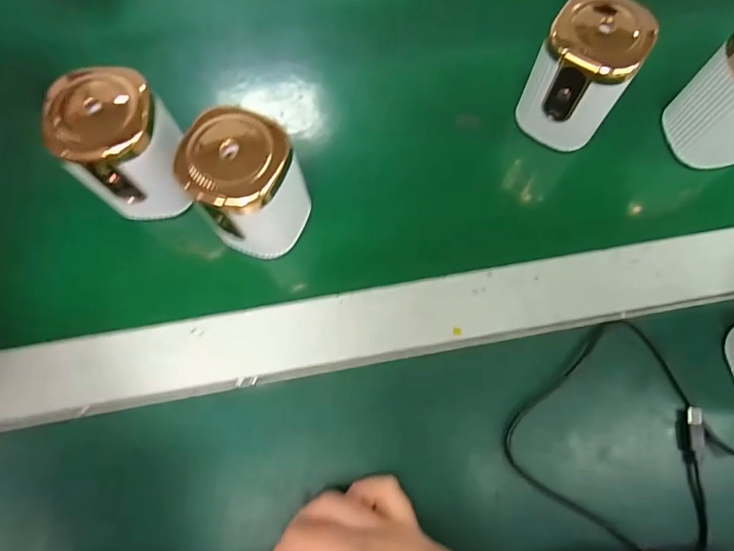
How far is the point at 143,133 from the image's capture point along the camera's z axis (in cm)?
24.7

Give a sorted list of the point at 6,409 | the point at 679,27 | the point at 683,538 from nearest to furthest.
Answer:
1. the point at 683,538
2. the point at 6,409
3. the point at 679,27

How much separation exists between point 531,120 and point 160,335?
0.270 metres

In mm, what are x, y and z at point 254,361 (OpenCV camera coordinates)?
(-66, 51, 272)

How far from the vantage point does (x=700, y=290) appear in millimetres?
270

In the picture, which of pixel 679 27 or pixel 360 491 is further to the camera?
pixel 679 27

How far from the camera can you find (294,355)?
27.0 cm

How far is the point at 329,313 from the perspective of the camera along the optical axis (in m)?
0.275

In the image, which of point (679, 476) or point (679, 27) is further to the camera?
point (679, 27)

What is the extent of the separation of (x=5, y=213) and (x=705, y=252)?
1.675 feet

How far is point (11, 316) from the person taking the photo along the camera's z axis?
0.396 metres

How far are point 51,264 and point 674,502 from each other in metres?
0.498

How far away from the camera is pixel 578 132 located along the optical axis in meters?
0.290

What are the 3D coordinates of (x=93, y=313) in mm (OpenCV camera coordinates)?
(-263, 38, 456)

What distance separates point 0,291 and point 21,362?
15.2cm

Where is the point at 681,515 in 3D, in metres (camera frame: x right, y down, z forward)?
(0.171, 0.131, 0.239)

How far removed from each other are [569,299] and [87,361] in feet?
0.946

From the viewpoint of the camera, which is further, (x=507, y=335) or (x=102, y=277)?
(x=102, y=277)

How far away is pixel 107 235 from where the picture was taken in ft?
1.490

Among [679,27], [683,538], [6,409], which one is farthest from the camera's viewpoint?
[679,27]

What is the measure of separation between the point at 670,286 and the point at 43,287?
49.2 cm

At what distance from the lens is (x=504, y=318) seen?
0.271m

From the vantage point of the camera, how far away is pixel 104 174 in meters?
0.253
